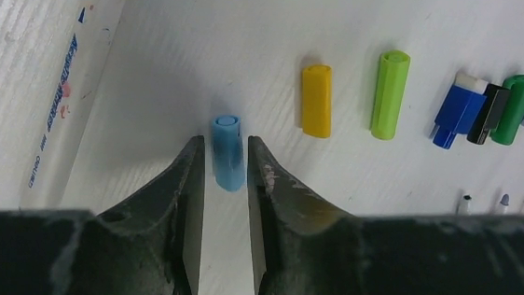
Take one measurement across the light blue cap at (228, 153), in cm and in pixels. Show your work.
Actual size ≈ 3.3 cm
Edge pixels: (225, 115), (231, 191)
Size in pixels = √((231 - 225)² + (191 - 115)²) = 76 px
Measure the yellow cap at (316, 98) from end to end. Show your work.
Actual size ≈ 3.2 cm
Edge pixels: (316, 63), (316, 136)
Size in pixels = 136 - 63 = 73 px
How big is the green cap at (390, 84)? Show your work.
Actual size ≈ 4.3 cm
Edge pixels: (381, 139), (396, 50)
Size in pixels = √((396 - 381)² + (139 - 50)²) = 90 px
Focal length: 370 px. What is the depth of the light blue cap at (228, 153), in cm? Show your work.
Depth = focal length × actual size / size in pixels = 370 × 3.3 / 76 = 16.1 cm
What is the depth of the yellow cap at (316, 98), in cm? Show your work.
Depth = focal length × actual size / size in pixels = 370 × 3.2 / 73 = 16.2 cm
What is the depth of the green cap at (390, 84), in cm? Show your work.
Depth = focal length × actual size / size in pixels = 370 × 4.3 / 90 = 17.7 cm
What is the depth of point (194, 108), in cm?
14.4
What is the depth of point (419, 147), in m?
0.199
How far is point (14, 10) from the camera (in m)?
0.112
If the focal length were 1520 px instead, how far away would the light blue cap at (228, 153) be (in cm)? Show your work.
Depth = focal length × actual size / size in pixels = 1520 × 3.3 / 76 = 66.0 cm
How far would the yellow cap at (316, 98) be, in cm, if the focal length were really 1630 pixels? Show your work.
Depth = focal length × actual size / size in pixels = 1630 × 3.2 / 73 = 71.5 cm
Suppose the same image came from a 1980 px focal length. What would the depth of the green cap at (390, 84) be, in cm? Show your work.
Depth = focal length × actual size / size in pixels = 1980 × 4.3 / 90 = 94.6 cm
